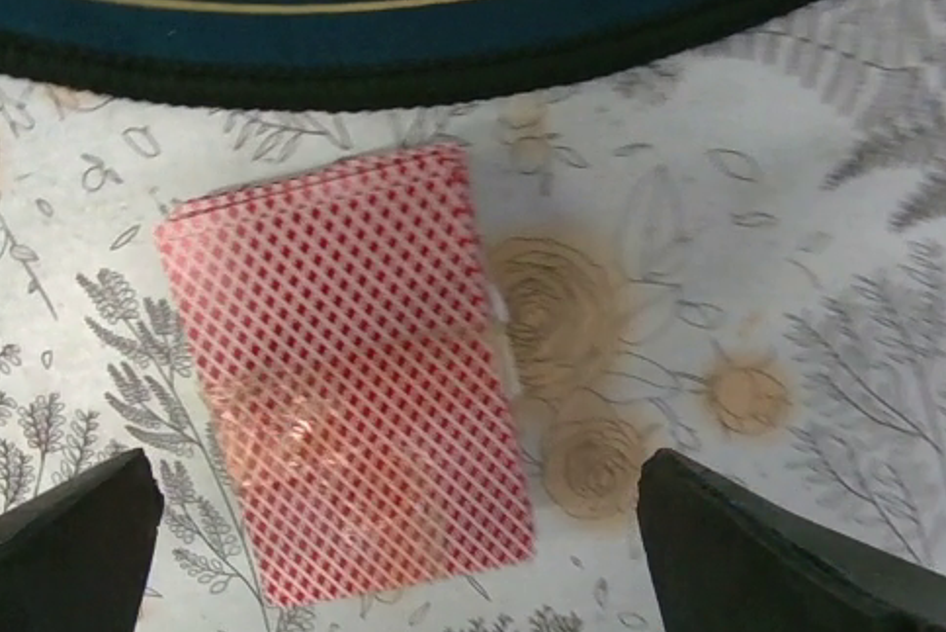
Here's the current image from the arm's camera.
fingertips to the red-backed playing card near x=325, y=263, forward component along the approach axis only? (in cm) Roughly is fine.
5 cm
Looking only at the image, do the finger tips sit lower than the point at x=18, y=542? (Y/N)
N
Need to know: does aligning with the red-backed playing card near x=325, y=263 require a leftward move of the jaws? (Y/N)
Y
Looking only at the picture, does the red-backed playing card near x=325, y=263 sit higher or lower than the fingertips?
higher
